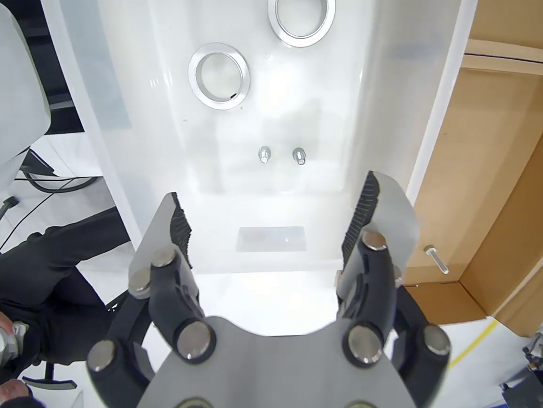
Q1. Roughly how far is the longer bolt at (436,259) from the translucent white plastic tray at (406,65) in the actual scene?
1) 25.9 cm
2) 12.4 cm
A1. 1

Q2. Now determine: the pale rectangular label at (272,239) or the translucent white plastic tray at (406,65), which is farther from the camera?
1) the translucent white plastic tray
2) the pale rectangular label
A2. 2

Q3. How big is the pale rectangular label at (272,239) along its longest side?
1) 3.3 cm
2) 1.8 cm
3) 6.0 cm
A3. 3

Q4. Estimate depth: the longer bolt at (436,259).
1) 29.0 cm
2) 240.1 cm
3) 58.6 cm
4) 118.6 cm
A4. 1

